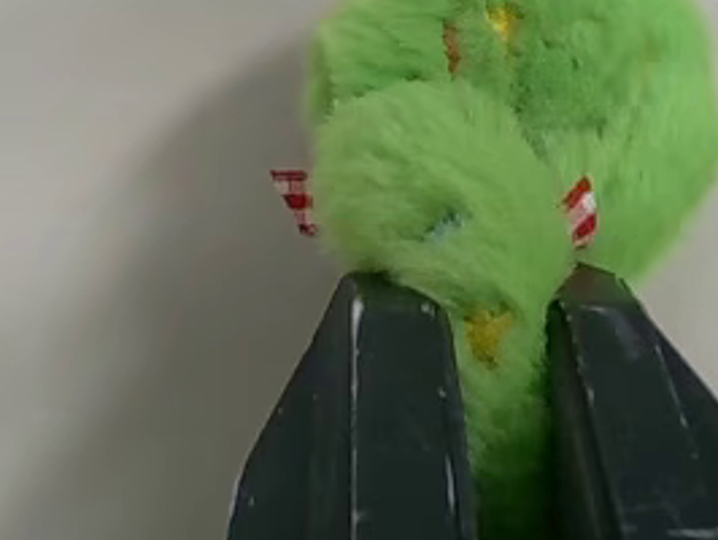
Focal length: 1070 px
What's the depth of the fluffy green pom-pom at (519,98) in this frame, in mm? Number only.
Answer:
100
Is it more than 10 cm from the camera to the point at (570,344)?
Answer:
no
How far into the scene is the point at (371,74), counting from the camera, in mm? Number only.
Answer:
100
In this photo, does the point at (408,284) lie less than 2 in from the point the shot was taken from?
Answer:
no
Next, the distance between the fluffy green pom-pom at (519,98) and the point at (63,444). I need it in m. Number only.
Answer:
0.057
